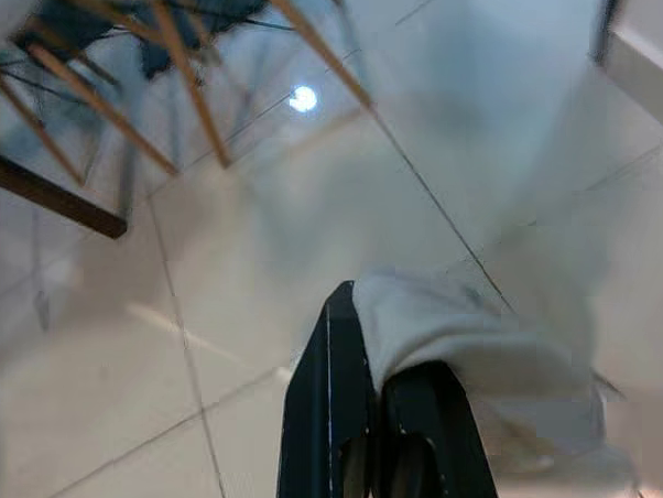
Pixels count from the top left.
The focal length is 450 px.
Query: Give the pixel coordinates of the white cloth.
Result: [457, 331]
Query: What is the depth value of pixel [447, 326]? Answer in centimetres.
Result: 7.4 centimetres.
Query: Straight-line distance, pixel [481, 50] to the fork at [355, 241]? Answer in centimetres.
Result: Not in frame.
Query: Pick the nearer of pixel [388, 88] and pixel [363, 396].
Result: Pixel [363, 396].
